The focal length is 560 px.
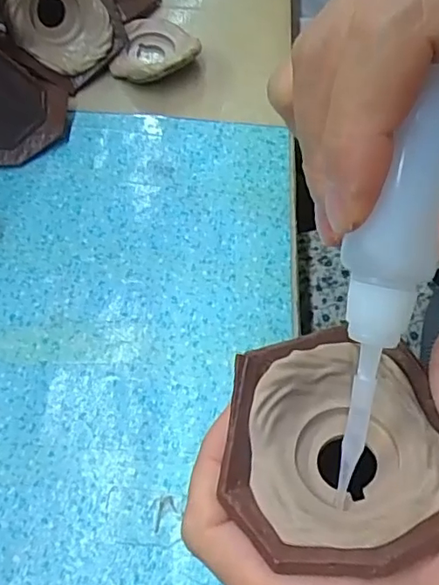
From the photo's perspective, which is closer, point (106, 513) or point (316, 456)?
point (316, 456)

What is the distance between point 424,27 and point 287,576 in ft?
0.411

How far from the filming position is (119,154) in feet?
0.951

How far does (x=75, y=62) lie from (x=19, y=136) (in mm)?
55

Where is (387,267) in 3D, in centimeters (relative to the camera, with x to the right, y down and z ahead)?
(3.8, -0.6, 12.6)

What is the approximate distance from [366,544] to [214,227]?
17.1 centimetres

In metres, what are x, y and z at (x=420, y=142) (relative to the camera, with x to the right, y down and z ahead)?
(0.042, -0.032, 0.116)

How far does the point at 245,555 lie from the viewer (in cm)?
14.3

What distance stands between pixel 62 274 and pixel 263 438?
14.3cm

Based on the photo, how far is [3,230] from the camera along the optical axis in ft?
0.880

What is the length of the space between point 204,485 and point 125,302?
0.116 m

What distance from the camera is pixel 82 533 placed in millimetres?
211

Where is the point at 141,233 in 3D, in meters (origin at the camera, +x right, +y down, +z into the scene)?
(-0.037, -0.029, 0.269)

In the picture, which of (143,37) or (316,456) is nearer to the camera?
(316,456)

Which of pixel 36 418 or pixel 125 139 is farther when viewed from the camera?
pixel 125 139

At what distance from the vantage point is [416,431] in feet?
0.490

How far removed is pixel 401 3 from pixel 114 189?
0.198 metres

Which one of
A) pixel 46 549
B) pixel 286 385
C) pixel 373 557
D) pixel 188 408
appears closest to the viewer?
pixel 373 557

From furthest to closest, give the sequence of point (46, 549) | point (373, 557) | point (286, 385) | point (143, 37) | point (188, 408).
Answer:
point (143, 37) → point (188, 408) → point (46, 549) → point (286, 385) → point (373, 557)

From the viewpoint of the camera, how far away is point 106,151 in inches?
11.44

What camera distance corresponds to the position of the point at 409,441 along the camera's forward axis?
14.8cm

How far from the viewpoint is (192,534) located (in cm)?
15.2

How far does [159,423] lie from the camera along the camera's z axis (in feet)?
0.754
